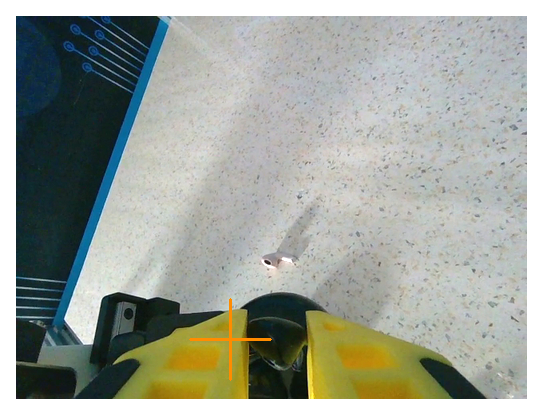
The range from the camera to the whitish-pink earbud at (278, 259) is 0.29 m.
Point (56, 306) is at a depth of 0.63 m.
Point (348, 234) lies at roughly 0.25 m from the camera.
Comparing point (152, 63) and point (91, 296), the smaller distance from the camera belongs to point (91, 296).
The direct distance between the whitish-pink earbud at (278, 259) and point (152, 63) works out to 0.61 m.
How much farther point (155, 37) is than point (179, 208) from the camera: 0.29 m.
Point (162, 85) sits 0.58 m from the camera.
